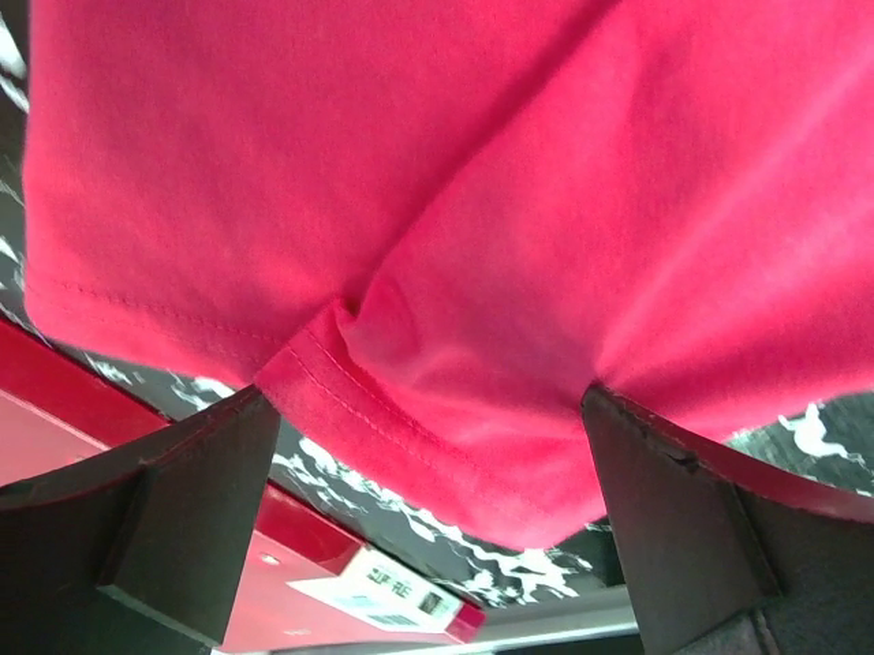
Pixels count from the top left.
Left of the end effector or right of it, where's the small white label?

Left.

